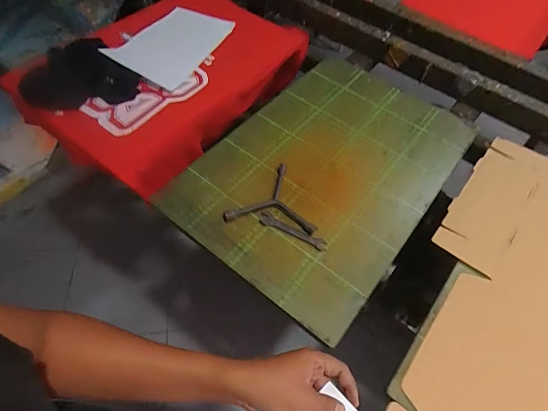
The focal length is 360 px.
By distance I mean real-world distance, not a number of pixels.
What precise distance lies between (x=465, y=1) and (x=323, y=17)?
0.448 m

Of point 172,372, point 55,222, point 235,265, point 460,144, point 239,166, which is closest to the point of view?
point 172,372

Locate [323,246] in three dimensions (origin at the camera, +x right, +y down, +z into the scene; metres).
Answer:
(0.083, 0.069, 0.606)

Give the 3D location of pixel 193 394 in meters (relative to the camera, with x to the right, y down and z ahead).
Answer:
(-0.085, 0.198, 0.377)

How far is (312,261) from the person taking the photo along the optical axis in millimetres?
595

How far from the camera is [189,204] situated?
0.637m

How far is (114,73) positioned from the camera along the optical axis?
79.9cm

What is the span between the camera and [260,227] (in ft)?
2.023

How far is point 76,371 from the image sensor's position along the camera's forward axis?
358 millimetres

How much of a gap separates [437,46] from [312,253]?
783mm

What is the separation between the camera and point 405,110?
808 mm

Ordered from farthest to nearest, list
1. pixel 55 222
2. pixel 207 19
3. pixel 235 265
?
pixel 55 222, pixel 207 19, pixel 235 265

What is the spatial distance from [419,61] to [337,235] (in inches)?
20.86

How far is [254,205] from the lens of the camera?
641 millimetres

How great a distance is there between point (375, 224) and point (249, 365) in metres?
0.351

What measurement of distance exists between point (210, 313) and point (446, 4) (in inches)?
56.49

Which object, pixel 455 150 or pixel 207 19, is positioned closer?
pixel 455 150

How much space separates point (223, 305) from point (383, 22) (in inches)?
49.13

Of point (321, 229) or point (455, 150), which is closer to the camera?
point (321, 229)

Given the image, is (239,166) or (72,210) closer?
(239,166)

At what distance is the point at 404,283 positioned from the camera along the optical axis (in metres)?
1.134

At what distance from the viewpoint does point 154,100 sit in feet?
2.513

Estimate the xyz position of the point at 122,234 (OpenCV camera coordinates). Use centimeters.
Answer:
(-69.2, 13.2, 163.9)
